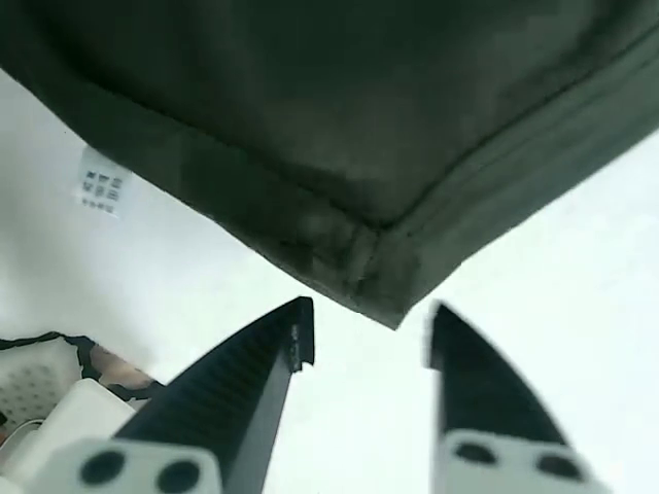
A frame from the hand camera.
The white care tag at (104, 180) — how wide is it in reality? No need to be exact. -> Close to 2 cm.
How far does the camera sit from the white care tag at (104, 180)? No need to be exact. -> The camera is 17 cm from the white care tag at (104, 180).
